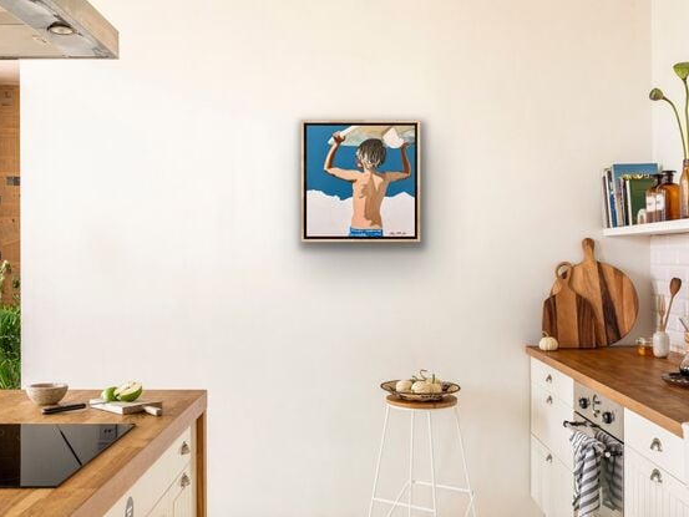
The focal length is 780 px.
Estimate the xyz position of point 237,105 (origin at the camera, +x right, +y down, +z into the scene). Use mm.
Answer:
(-557, -797, 4059)

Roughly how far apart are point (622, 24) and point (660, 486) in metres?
2.60

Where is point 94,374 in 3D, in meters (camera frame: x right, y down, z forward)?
(-1.29, 0.60, 4.05)

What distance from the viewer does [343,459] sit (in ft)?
13.2

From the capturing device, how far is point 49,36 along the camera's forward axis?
91.0 inches

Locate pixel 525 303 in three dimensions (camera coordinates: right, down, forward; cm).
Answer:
(93, 23, 401)

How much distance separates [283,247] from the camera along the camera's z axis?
404cm

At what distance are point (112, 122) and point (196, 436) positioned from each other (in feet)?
6.49

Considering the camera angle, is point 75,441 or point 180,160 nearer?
point 75,441

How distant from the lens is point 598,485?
280cm

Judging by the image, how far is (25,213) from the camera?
13.3 ft

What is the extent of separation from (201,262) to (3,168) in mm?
2767

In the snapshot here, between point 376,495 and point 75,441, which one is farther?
point 376,495

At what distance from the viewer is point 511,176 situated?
4.03 meters

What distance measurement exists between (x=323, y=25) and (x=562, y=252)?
171cm

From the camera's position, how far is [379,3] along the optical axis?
13.3ft

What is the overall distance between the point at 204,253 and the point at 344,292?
75 centimetres

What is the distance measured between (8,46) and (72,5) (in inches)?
18.4

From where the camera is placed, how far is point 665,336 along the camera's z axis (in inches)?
139

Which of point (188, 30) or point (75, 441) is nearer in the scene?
point (75, 441)

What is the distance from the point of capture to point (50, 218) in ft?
13.3
